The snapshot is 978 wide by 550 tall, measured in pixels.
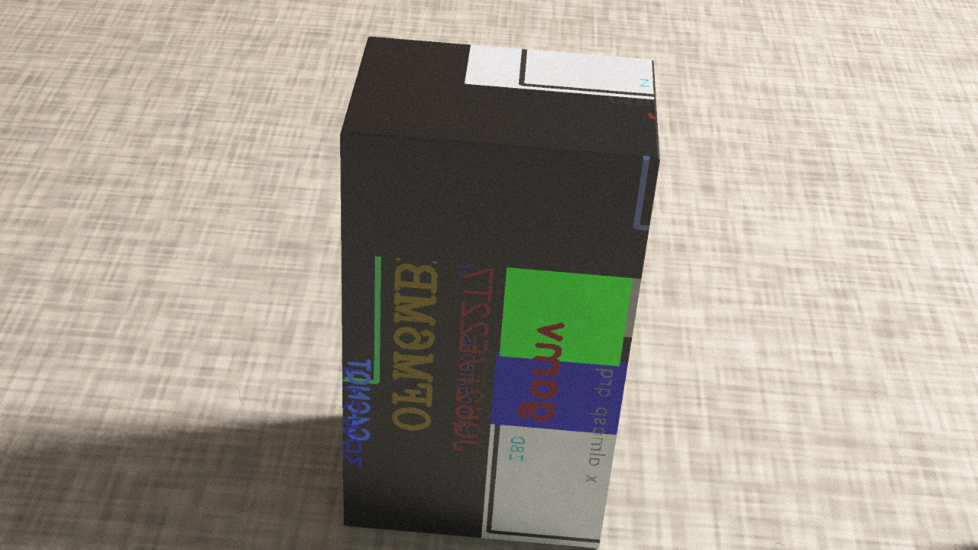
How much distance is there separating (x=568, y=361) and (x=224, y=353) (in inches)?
7.14

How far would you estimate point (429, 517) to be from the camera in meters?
0.484

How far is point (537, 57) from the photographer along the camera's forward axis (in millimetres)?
432

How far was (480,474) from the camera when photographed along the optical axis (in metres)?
0.470

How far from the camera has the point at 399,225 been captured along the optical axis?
40.9cm

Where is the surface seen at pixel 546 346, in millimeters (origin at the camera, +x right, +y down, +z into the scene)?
(18, 22, 433)

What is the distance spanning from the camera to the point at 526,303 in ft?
1.390

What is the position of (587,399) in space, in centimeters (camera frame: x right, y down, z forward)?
(3.2, 4.0, 44.6)

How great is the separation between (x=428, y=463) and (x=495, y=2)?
1.392 feet

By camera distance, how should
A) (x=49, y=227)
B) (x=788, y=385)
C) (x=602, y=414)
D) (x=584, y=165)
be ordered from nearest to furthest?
(x=584, y=165) < (x=602, y=414) < (x=788, y=385) < (x=49, y=227)

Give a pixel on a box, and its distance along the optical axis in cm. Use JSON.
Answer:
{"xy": [490, 284], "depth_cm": 42.0}

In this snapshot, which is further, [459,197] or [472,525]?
[472,525]

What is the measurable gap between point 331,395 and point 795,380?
7.47 inches

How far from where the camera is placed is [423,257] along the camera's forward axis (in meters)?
0.415

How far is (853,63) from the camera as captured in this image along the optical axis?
0.790 metres

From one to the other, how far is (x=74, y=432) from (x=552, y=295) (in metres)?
0.208

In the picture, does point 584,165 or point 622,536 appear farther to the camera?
point 622,536

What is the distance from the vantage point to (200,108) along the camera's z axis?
2.329 ft
